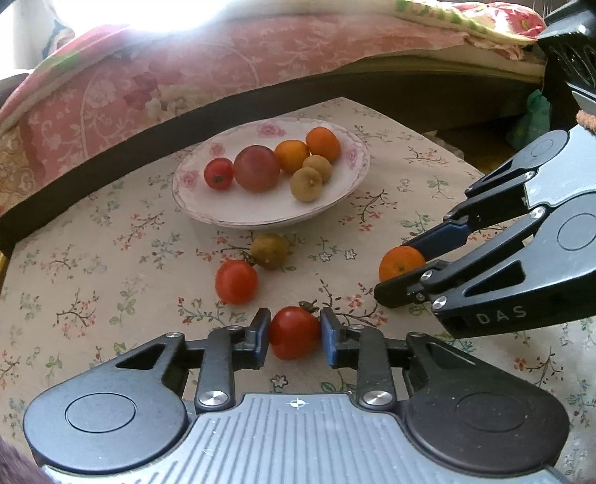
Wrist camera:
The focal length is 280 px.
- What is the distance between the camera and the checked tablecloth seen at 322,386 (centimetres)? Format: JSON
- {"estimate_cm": null}
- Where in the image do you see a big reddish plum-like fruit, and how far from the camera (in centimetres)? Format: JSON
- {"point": [257, 168], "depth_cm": 23.1}
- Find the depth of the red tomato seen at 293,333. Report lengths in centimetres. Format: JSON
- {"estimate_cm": 14.1}
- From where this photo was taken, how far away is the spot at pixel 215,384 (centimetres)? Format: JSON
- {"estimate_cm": 6.5}
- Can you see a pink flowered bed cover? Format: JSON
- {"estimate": true}
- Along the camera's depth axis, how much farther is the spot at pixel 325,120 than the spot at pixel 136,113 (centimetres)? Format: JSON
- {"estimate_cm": 8.5}
